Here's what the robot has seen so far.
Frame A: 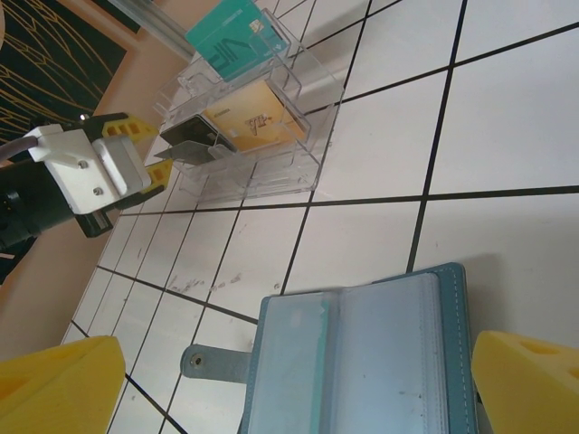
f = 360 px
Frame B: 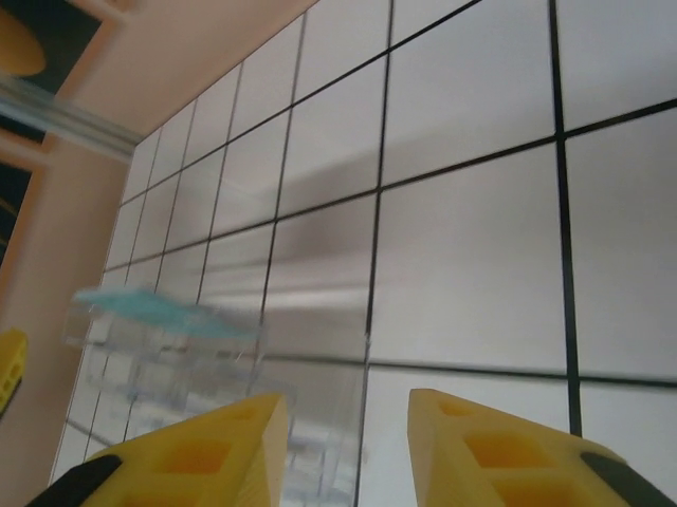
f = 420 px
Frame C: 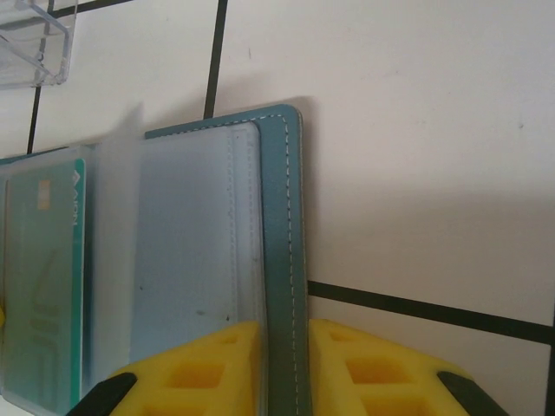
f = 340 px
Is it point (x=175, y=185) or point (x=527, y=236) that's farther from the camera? point (x=175, y=185)
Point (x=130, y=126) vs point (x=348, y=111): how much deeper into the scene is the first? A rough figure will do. 4 centimetres
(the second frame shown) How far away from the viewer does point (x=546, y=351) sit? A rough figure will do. 16 centimetres
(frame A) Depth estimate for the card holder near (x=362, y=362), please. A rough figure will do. 19 centimetres
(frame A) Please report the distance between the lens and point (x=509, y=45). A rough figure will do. 22 centimetres
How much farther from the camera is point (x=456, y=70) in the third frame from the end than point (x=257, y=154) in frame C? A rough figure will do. 14 centimetres
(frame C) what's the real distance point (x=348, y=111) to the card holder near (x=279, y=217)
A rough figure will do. 4 centimetres
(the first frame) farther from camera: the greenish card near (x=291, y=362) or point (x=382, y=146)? point (x=382, y=146)
